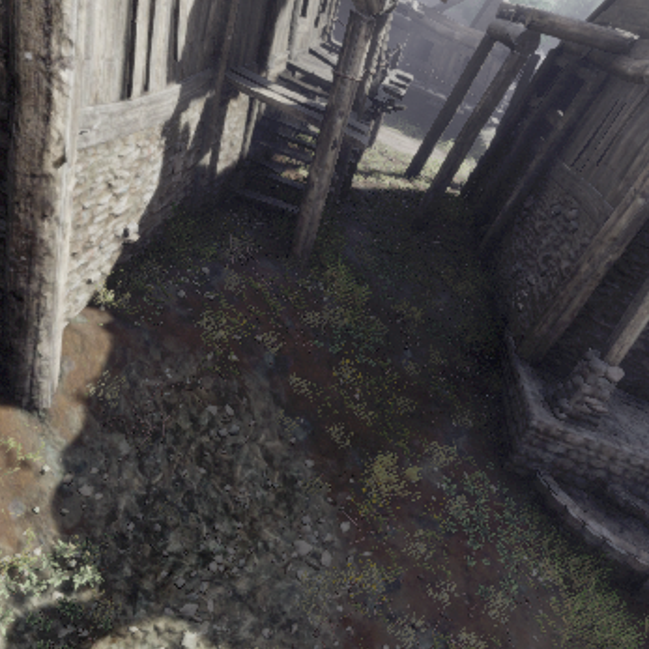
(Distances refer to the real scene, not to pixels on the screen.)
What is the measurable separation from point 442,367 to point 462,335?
46.0 inches

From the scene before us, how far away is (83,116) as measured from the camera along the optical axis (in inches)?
252

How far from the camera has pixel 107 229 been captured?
7922mm

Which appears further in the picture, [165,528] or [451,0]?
[451,0]

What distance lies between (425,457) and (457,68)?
2534cm

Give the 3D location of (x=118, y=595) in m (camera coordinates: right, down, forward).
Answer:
(-2.32, 3.09, 6.79)

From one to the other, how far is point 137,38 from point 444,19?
26189 mm

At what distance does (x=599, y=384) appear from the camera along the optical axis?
9.88 metres

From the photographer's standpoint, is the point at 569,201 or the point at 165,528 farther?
the point at 569,201

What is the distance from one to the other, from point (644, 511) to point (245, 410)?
6878 mm

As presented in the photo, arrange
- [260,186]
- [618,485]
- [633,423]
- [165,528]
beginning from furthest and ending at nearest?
[260,186]
[633,423]
[618,485]
[165,528]

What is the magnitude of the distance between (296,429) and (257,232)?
14.4 ft

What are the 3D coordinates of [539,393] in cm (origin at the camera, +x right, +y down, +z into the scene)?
(404, 131, 1094)

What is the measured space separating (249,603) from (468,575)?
131 inches

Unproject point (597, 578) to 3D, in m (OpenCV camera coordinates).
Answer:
(4.16, 3.88, 8.74)

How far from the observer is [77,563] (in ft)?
22.3

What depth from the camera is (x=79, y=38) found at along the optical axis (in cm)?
547

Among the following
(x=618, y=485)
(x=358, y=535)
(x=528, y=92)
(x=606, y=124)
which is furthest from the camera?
(x=528, y=92)

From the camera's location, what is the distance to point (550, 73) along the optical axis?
689 inches

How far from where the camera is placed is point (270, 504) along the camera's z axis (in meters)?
8.40

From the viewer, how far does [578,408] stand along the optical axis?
10050 mm

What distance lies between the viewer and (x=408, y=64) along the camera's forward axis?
28.1m

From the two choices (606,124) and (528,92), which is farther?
(528,92)
